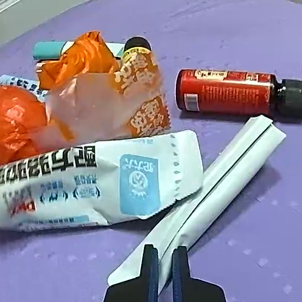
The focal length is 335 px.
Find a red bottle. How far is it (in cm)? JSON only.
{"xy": [236, 91], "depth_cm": 17.0}
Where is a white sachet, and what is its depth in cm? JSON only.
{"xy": [222, 185], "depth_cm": 13.7}
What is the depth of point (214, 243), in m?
0.136
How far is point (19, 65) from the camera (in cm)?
28.0
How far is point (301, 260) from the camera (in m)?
0.124
